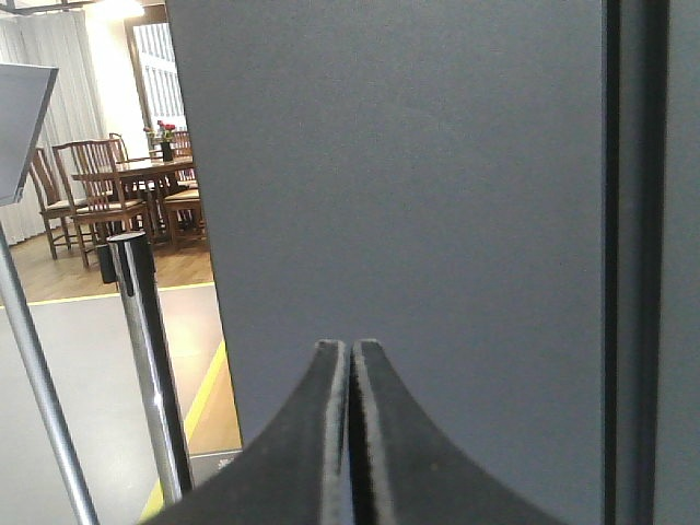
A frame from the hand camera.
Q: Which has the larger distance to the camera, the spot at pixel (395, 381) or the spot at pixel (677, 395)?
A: the spot at pixel (677, 395)
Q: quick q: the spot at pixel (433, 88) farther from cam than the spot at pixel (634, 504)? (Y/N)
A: N
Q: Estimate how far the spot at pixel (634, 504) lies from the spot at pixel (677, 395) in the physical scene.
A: 16.4 centimeters
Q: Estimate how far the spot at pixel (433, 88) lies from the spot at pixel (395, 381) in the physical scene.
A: 37.8 centimeters
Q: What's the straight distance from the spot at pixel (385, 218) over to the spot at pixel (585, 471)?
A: 32.2 centimeters
